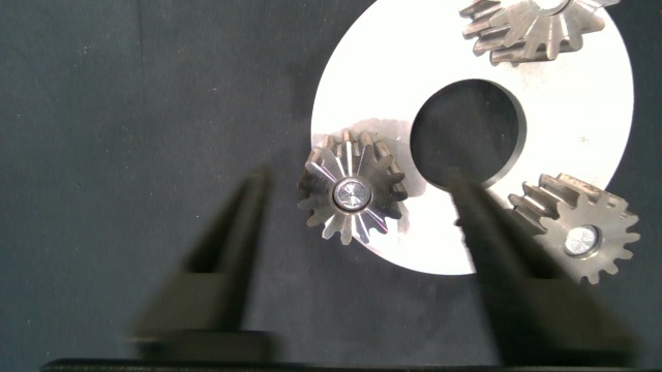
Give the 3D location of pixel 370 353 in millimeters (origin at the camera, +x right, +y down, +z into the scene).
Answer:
(24, 100, 199)

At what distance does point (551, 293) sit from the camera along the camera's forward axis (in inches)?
2.91

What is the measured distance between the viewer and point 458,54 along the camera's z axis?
0.140 meters

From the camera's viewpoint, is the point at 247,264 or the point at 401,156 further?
the point at 401,156

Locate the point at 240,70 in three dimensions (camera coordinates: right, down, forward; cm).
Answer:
(-4.1, -5.1, 15.0)

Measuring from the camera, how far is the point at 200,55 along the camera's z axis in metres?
0.148

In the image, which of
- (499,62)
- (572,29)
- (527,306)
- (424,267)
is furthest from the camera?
(424,267)

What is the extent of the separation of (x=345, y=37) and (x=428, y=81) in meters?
0.040

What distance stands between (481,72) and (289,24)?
0.085m

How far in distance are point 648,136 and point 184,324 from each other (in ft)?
0.661

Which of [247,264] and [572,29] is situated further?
[572,29]

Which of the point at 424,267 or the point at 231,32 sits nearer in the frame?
the point at 231,32

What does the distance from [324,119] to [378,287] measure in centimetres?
9.6

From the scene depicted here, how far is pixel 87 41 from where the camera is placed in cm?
14.8

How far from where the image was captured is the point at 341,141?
0.127m

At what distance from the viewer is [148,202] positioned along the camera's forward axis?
0.171 meters

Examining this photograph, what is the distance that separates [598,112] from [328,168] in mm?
124

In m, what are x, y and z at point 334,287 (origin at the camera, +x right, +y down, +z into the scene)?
(0.002, 0.056, 0.185)

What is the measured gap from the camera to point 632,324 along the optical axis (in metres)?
0.187

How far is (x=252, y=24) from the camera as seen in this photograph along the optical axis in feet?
0.472

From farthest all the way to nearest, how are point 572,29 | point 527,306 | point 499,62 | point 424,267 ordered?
point 424,267 → point 499,62 → point 572,29 → point 527,306

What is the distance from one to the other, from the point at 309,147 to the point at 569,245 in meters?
0.118

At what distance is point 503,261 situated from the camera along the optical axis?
0.084 metres
